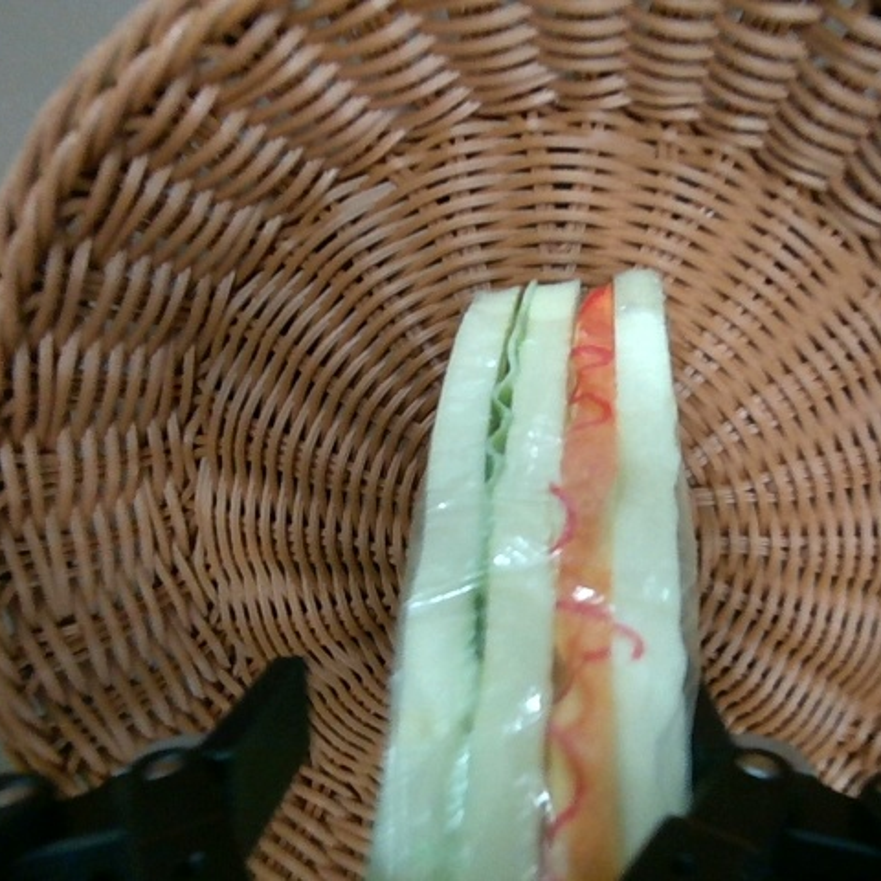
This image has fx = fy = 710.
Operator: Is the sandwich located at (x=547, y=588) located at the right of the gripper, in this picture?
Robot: yes
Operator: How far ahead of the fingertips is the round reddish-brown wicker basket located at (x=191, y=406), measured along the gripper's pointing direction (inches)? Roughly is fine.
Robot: 2
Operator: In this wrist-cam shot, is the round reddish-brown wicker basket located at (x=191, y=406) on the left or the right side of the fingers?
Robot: left
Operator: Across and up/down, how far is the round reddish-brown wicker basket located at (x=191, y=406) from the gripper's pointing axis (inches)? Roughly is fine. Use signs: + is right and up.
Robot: [-3, 2]
